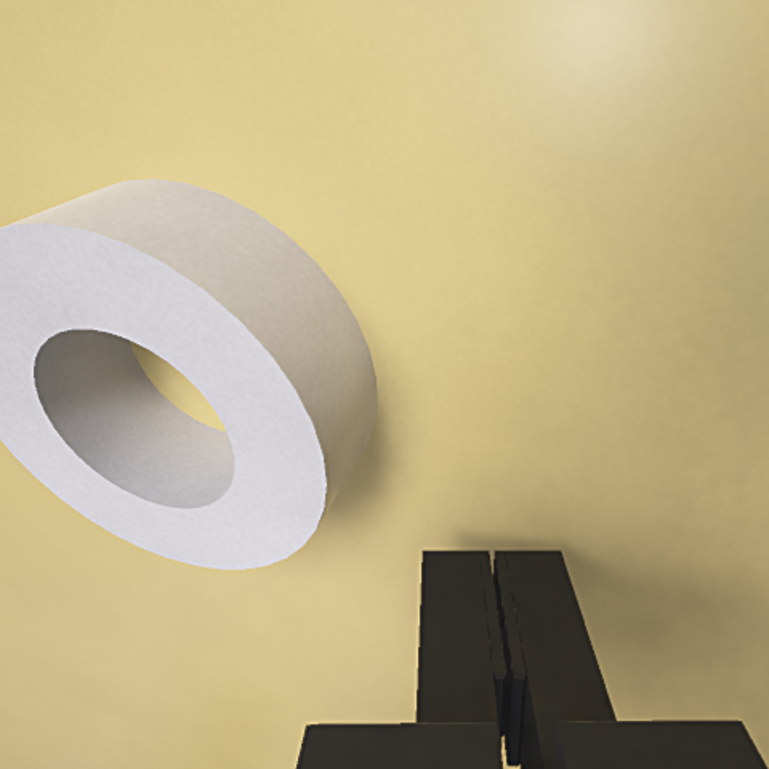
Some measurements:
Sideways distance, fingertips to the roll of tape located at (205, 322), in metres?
0.036 metres to the left, approximately.
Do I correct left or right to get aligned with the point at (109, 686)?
Left.
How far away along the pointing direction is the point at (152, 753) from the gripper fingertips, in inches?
Approximately 3.2 inches.
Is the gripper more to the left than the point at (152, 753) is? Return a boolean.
false
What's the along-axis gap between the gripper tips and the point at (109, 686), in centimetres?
7.0 centimetres in the pointing direction.
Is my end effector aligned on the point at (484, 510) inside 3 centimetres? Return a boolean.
true
